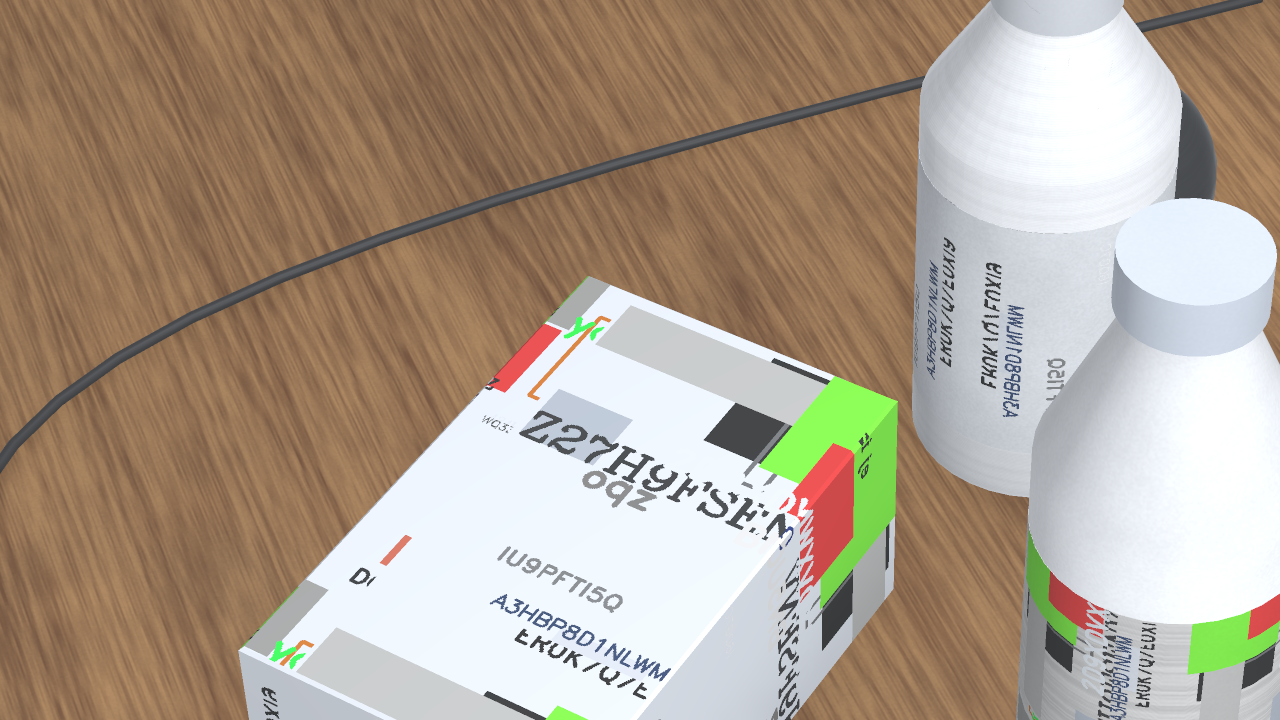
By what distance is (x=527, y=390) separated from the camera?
2.776ft

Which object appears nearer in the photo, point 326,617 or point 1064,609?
point 1064,609

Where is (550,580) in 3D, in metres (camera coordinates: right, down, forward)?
(-0.019, 0.047, 0.803)

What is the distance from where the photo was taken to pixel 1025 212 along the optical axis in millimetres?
843

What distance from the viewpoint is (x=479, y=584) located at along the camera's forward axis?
0.803m

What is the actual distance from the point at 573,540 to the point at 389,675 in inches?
2.11

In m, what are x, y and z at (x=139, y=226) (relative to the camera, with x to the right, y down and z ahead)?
(-0.132, -0.035, 0.987)

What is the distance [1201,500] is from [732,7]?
0.364m

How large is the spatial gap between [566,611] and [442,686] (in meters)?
0.033

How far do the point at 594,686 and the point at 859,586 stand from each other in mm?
102

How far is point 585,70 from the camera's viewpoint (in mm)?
1028

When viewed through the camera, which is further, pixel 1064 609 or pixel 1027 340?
pixel 1027 340

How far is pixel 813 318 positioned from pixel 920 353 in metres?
0.057

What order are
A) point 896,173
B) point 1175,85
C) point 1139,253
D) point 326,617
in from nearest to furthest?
point 1139,253, point 326,617, point 1175,85, point 896,173

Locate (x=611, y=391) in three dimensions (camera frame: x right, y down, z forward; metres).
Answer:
(-0.006, 0.007, 0.845)

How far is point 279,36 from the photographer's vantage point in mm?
1043

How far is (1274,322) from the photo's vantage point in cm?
94.7

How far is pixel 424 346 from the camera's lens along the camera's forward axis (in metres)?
0.950

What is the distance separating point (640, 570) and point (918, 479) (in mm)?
126

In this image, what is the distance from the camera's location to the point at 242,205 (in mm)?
991

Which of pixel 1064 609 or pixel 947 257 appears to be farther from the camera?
pixel 947 257

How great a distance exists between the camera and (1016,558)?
89.0 centimetres

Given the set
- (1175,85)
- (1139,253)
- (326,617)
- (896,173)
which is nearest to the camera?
(1139,253)
